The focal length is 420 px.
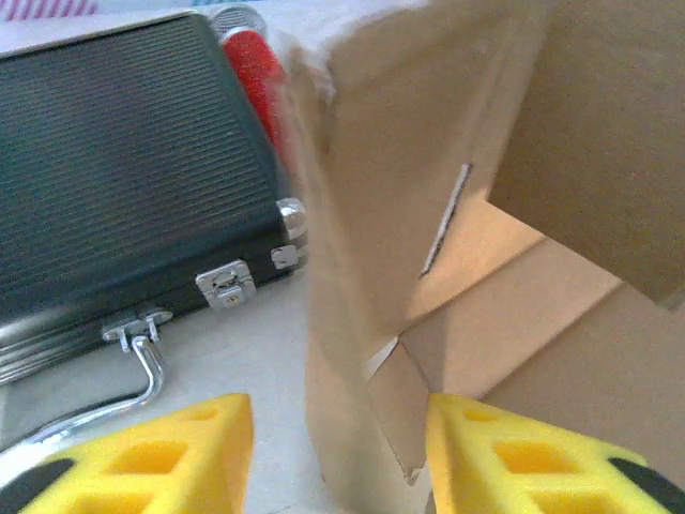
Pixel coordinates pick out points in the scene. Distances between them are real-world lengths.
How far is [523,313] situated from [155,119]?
239mm

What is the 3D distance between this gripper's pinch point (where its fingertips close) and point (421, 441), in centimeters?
13.3

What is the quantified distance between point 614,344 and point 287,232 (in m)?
0.20

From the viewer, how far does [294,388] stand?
0.23m

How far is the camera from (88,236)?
20.4 cm

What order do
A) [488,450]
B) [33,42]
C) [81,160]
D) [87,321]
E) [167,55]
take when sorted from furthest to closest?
1. [33,42]
2. [167,55]
3. [81,160]
4. [87,321]
5. [488,450]

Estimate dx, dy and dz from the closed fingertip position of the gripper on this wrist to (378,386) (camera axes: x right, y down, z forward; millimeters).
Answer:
(21, 33, 130)

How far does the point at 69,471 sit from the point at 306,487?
0.563 ft

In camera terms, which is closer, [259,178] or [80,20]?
[259,178]

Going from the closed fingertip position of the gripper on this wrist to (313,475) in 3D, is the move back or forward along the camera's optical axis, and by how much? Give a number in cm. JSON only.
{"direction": "forward", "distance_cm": 11.9}

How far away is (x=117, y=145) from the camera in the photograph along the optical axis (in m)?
0.23

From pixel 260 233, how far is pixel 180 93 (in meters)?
0.11

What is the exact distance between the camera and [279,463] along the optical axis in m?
0.21

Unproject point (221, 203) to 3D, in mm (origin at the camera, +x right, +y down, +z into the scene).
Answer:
(-58, -28, 213)

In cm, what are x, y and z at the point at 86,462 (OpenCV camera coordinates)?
(-3.8, 3.1, 6.3)

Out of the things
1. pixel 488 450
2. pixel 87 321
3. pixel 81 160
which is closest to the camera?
pixel 488 450

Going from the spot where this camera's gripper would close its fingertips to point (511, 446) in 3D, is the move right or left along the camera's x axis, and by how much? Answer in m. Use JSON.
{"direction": "right", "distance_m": 0.029}

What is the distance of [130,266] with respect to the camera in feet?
0.65

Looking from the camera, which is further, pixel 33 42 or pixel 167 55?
pixel 33 42

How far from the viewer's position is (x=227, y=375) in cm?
23.6

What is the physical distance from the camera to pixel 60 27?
395mm

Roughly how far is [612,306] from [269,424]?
21.0cm

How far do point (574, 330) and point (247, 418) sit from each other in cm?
21.0

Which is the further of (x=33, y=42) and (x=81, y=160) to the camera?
(x=33, y=42)

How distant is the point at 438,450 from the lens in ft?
0.29

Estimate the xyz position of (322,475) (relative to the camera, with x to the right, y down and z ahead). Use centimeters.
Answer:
(-0.7, 10.9, 21.0)

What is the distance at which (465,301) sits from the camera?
0.784 feet
